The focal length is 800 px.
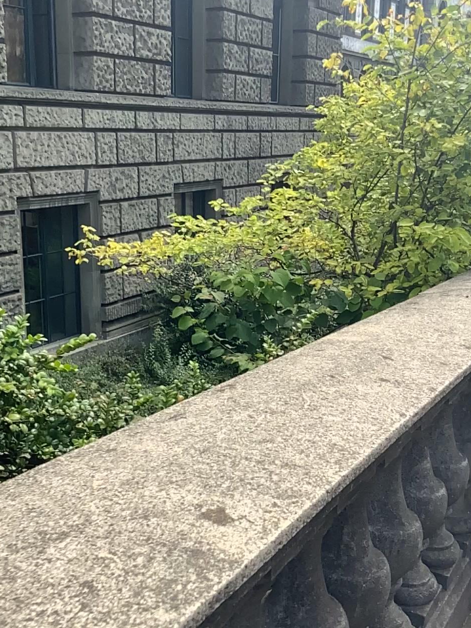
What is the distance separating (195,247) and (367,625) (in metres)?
2.50

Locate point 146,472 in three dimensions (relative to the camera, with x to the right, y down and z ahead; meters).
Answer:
(-0.11, 0.20, 0.99)

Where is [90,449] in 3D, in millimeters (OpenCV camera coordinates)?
(-196, 183, 1076)

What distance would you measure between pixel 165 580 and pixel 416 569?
61.1 inches

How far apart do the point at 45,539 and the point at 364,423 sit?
1.96 feet

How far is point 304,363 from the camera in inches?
60.6

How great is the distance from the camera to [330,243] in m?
3.82

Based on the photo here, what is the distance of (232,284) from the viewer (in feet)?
12.5

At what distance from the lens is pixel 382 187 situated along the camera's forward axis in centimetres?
380

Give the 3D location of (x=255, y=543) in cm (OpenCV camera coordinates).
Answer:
(2, 25, 86)

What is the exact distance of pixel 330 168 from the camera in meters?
4.00

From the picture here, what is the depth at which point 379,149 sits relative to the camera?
3.79m

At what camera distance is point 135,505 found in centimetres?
90

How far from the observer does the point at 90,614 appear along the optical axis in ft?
2.26

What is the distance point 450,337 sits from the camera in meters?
1.87

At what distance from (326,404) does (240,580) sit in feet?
1.80
